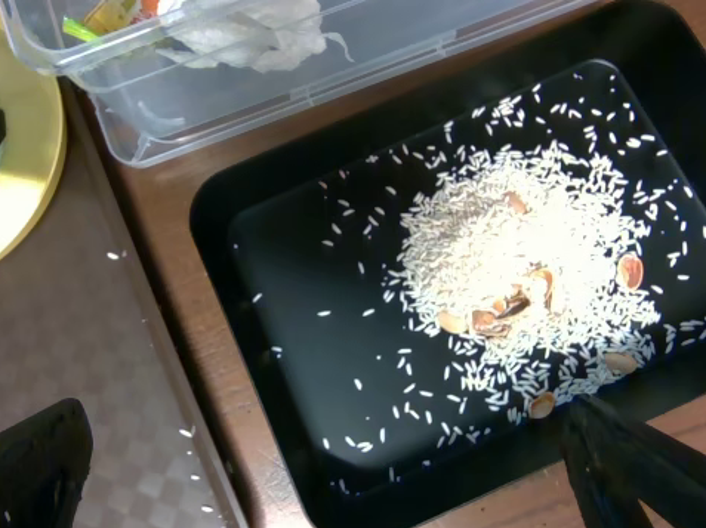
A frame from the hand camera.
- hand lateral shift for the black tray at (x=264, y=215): left by 31 mm
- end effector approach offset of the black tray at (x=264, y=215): 189 mm
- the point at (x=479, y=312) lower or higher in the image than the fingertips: higher
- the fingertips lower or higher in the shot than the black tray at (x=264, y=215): lower
